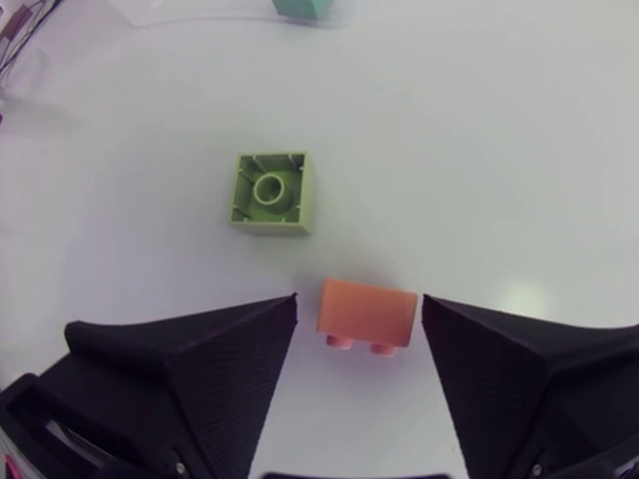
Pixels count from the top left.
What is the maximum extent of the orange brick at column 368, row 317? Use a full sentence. In the real world, the longest dimension of the orange brick at column 368, row 317 is about 3.4 cm.
